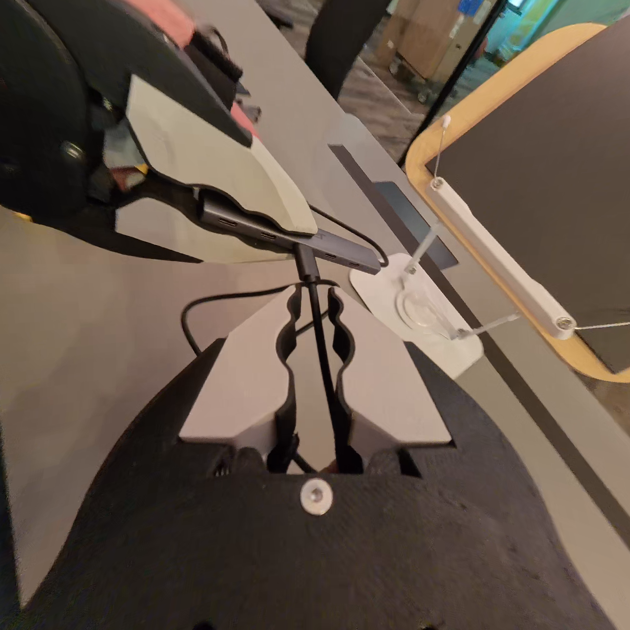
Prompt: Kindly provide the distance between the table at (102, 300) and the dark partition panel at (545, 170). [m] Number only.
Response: 0.494

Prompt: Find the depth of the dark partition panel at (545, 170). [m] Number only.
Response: 0.275

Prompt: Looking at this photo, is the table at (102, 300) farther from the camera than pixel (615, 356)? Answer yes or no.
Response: yes

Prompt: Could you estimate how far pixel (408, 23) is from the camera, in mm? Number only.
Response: 2993

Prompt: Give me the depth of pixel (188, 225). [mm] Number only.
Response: 127

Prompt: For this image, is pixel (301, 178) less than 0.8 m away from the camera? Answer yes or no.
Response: yes

